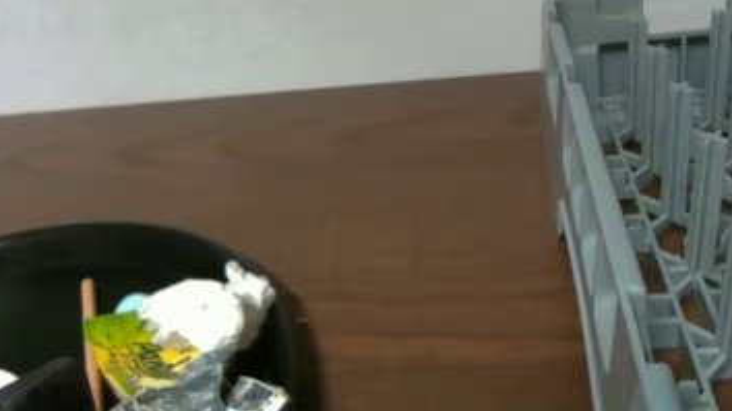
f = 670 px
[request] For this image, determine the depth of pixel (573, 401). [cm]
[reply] 29.4cm
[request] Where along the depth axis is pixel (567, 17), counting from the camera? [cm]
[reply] 43.2cm
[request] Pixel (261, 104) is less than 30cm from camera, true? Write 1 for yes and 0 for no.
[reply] 0
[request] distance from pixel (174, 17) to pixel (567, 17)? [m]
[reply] 0.368m
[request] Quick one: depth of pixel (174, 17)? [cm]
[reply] 62.6cm
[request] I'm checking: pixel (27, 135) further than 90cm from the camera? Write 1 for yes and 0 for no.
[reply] 0
